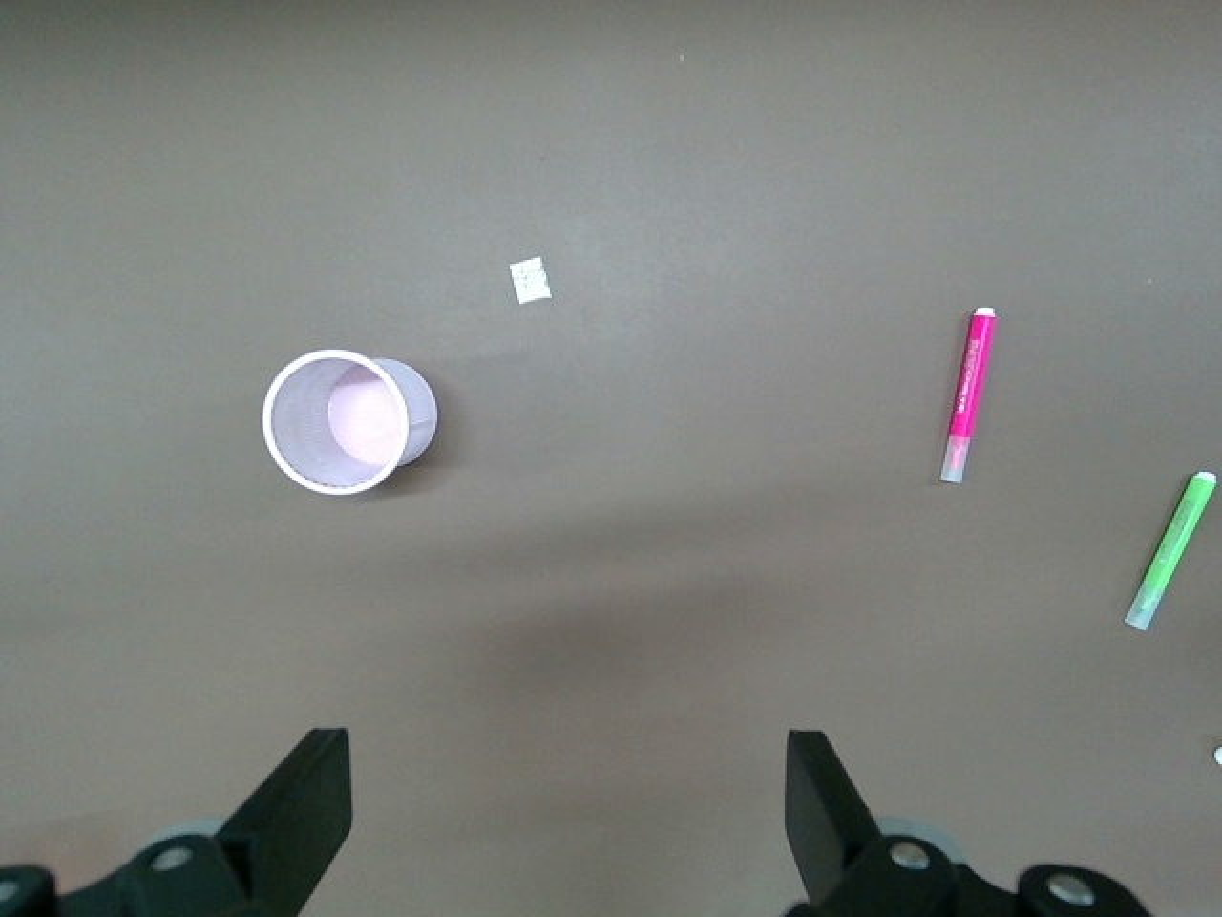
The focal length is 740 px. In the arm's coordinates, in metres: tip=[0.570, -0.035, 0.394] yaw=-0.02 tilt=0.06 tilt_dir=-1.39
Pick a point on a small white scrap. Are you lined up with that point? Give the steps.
Small white scrap: at (531, 281)
Spot straight below the gripper: (597, 471)
Error right in the image ≈ -0.045 m
Error up in the image ≈ 0.141 m
Image right, in the arm's axes = (cos(yaw), sin(yaw)) = (cos(-0.02), sin(-0.02)) = (1.000, -0.020)
Image up, in the arm's axes = (-sin(yaw), cos(yaw)) = (0.020, 1.000)
Move = error right × image right + error up × image up = -0.045 × (1.000, -0.020) + 0.141 × (0.020, 1.000) = (-0.042, 0.142) m
Target = tip + move = (0.570, -0.035) + (-0.042, 0.142) = (0.528, 0.107) m
Distance to move = √((-0.042)² + 0.142²) = 0.148 m
Lined up (within 0.02 m)? 0.148 ≥ 0.02, so no
